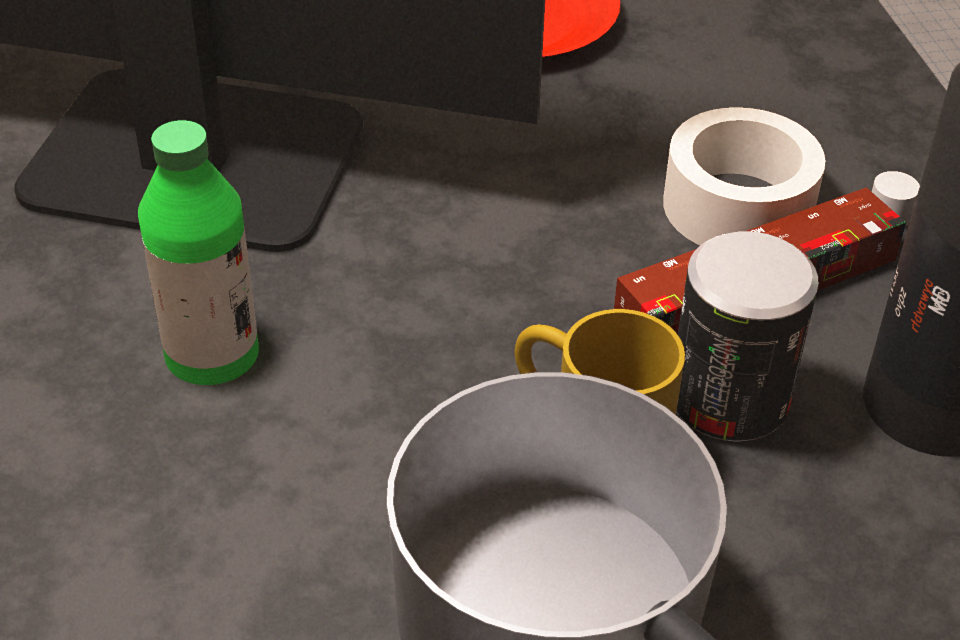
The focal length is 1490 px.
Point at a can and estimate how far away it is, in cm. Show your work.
Position in the image: (743, 333)
Edges: (720, 439), (761, 233)
Size in the image = √((761 - 720)² + (439 - 233)²) = 210 px
True size ≈ 12.6 cm
Distance = focal length × true size / size in the image = 1490 × 12.6 / 210 = 89.4 cm
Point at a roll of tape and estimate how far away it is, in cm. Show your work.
Position in the image: (743, 153)
Edges: (664, 189), (818, 144)
Size in the image = √((818 - 664)² + (189 - 144)²) = 160 px
True size ≈ 11.1 cm
Distance = focal length × true size / size in the image = 1490 × 11.1 / 160 = 103.4 cm
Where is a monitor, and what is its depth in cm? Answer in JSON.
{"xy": [260, 126], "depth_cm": 110.6}
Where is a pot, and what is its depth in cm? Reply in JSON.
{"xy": [553, 516], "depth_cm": 85.4}
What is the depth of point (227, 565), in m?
0.830
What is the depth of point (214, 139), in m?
1.044
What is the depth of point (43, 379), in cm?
93.0
